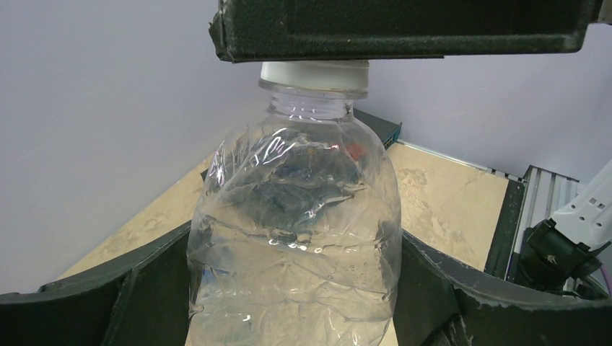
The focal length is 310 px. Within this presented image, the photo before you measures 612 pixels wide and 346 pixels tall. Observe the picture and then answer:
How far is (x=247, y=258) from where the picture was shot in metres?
0.096

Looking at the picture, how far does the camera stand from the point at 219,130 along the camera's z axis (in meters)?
0.856

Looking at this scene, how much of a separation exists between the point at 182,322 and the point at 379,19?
4.66 inches

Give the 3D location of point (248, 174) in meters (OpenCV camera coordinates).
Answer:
(-0.018, 0.000, 0.093)

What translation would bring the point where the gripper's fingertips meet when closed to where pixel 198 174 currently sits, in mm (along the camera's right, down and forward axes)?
(-280, -23, 655)

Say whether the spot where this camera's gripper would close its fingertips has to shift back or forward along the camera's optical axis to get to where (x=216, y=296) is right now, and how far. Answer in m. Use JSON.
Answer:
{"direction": "back", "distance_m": 0.048}

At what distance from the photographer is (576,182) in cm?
70.7

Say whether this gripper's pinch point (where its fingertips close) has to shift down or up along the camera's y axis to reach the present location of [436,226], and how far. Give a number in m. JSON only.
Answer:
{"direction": "down", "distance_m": 0.086}

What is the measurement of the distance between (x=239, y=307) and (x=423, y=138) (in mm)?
845

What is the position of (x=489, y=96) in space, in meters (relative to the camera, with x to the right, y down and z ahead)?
(0.407, -0.175, 0.699)

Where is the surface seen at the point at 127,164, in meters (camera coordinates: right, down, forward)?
(-0.393, -0.020, 0.665)

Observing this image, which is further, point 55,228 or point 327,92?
point 55,228

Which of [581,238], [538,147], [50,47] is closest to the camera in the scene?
[581,238]

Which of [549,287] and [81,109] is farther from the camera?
[81,109]

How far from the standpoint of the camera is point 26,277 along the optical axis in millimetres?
573

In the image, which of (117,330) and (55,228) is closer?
(117,330)

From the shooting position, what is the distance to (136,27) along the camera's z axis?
58.4cm

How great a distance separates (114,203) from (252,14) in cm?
73.6

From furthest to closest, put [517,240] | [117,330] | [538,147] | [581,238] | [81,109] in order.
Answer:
[538,147], [517,240], [81,109], [581,238], [117,330]

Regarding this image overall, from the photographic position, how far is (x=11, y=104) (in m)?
0.474

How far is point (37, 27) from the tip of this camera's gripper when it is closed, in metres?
0.573

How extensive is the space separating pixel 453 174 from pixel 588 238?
34.3cm

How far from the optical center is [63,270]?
2.048ft

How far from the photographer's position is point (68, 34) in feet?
1.643

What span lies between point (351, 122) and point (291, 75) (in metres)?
0.023

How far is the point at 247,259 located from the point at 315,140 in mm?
42

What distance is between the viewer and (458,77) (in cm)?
70.9
